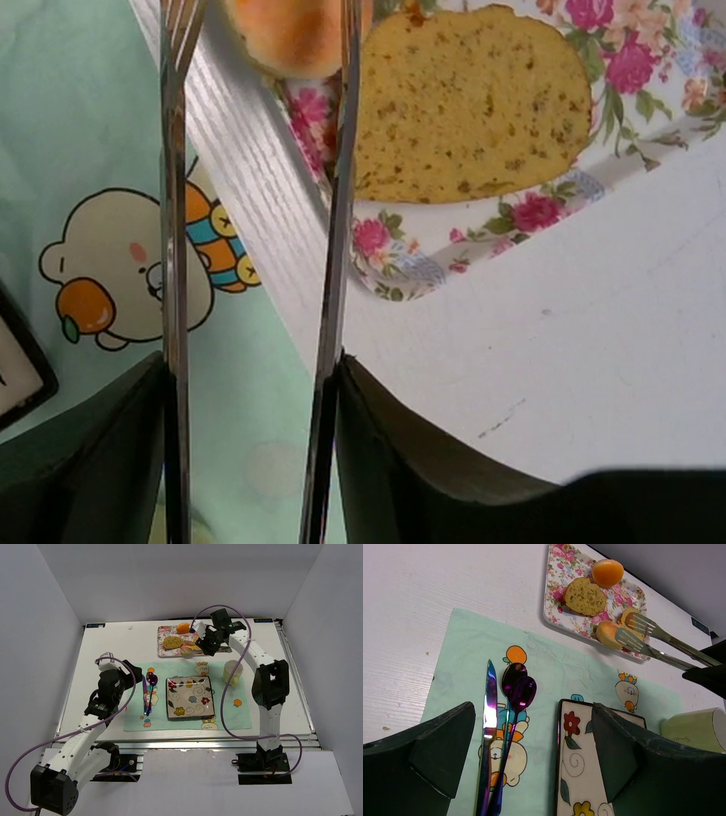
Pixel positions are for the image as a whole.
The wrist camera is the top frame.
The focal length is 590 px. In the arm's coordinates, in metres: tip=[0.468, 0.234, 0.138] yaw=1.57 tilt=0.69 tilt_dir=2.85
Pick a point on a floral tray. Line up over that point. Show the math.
Floral tray: pixel (680, 24)
Going straight down, the gripper lands at: (203, 278)
Gap right in the image ≈ 0.227 m
Gap up in the image ≈ 0.116 m
Image right, in the arm's axes = (cos(yaw), sin(yaw)) = (cos(1.57), sin(1.57)) = (0.001, 1.000)
Image up, in the arm's axes = (-sin(yaw), cos(yaw)) = (-1.000, 0.001)
Move = gap right × image right + gap up × image up = 0.227 × (0.001, 1.000) + 0.116 × (-1.000, 0.001) = (-0.116, 0.227) m
Goal = tip + move = (0.468, 0.234) + (-0.116, 0.227) = (0.352, 0.461) m
Length of the move = √((-0.116)² + 0.227²) = 0.255 m
Lined up to begin with (within 0.02 m)? 0.255 ≥ 0.02, so no
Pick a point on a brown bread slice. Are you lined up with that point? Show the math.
Brown bread slice: pixel (469, 105)
Going straight down, the gripper lands at: (203, 278)
Gap right in the image ≈ 0.107 m
Gap up in the image ≈ 0.074 m
Image right, in the arm's axes = (cos(yaw), sin(yaw)) = (cos(1.57), sin(1.57)) = (0.001, 1.000)
Image up, in the arm's axes = (-sin(yaw), cos(yaw)) = (-1.000, 0.001)
Move = gap right × image right + gap up × image up = 0.107 × (0.001, 1.000) + 0.074 × (-1.000, 0.001) = (-0.074, 0.107) m
Goal = tip + move = (0.468, 0.234) + (-0.074, 0.107) = (0.394, 0.341) m
Length of the move = √((-0.074)² + 0.107²) = 0.130 m
Lined up (within 0.02 m)? 0.130 ≥ 0.02, so no
